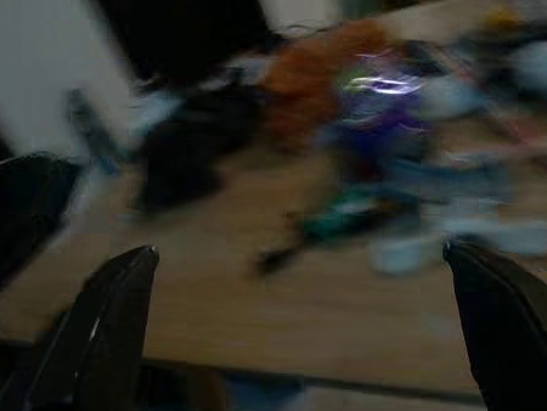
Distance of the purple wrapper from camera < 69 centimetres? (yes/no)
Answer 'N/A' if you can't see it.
yes
